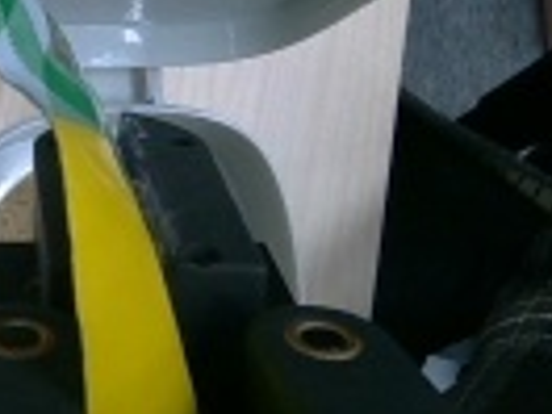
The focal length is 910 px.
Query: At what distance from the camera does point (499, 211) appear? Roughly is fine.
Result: roughly 40 centimetres
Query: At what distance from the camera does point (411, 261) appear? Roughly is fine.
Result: roughly 39 centimetres
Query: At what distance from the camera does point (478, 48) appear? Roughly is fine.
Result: roughly 122 centimetres
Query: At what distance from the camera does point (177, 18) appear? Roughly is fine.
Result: roughly 18 centimetres
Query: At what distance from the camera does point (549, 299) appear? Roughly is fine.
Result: roughly 30 centimetres
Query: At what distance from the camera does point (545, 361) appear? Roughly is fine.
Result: roughly 29 centimetres
